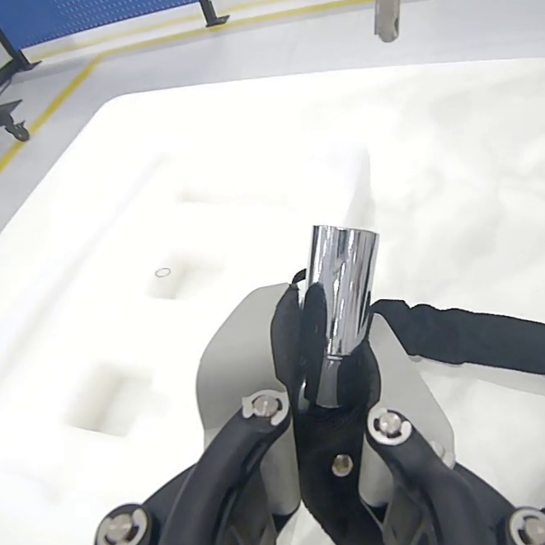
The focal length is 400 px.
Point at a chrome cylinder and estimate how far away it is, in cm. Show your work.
Position in the image: (340, 265)
Edge pixels: (325, 407), (345, 228)
Size in pixels = sqrt((345 - 325)^2 + (407 - 228)^2) = 180 px
Physical size ≈ 4.9 cm
Depth = focal length * physical size / size in pixels = 400 * 4.9 / 180 = 10.9 cm
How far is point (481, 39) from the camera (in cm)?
180.2
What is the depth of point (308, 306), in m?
0.115
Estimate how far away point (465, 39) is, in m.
1.820
